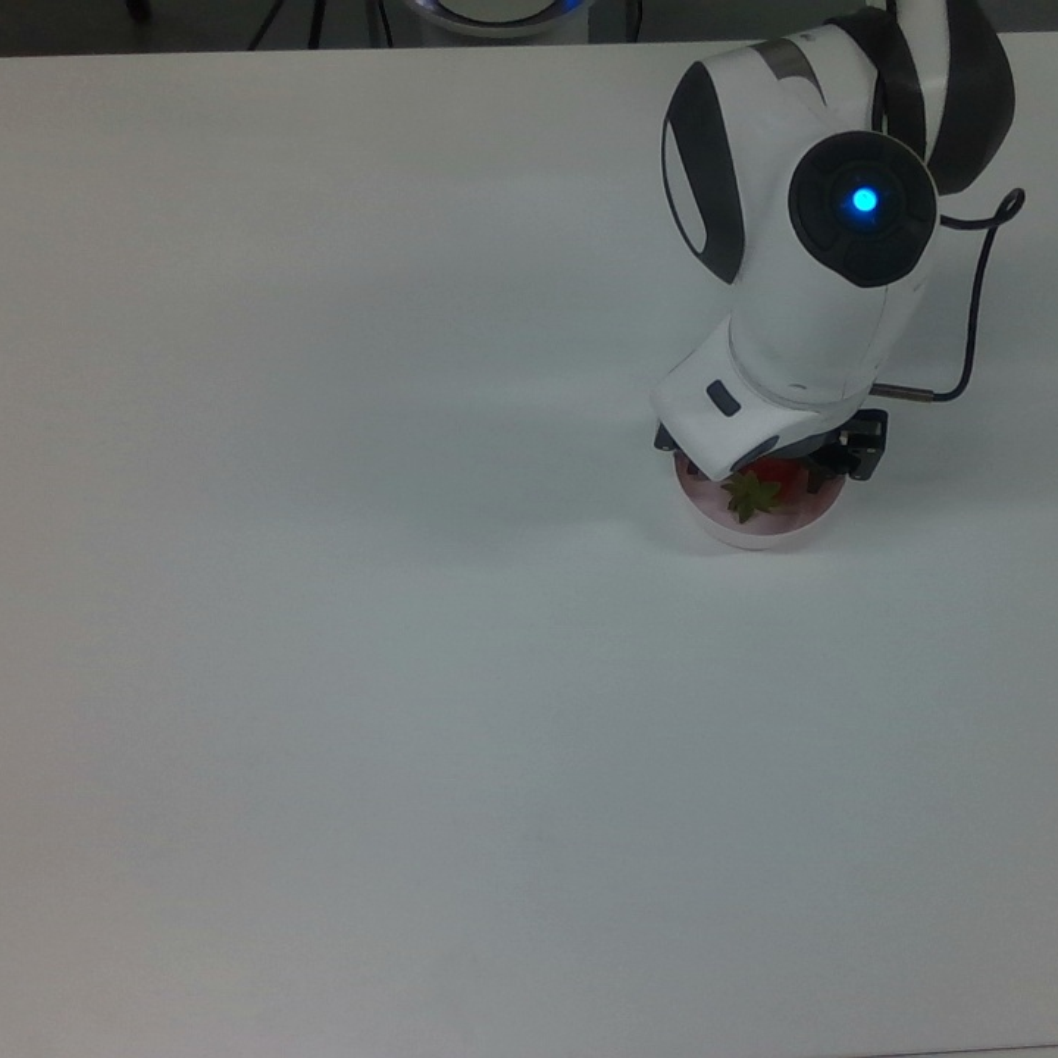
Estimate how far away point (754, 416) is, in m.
0.708
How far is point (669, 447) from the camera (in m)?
0.867
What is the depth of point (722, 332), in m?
0.719
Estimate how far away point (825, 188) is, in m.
0.586
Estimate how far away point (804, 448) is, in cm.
77.9
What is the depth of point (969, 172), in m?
0.682
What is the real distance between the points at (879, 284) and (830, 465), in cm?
28.0
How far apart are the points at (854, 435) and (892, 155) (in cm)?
25.8
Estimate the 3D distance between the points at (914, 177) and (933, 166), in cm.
8.6
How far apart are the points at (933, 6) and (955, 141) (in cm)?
6.7
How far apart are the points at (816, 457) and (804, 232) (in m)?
0.278
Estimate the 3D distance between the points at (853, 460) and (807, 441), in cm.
10.7
